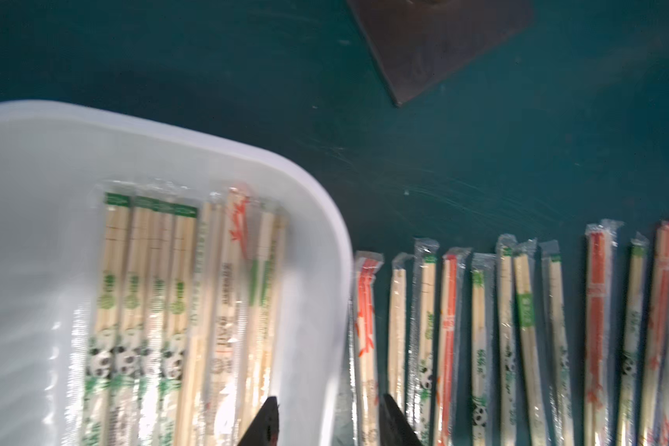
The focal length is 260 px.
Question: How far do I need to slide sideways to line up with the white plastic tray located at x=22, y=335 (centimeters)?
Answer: Approximately 16.9 centimeters to the left.

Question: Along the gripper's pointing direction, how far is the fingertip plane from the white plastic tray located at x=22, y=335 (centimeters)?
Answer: Close to 4.4 centimeters.

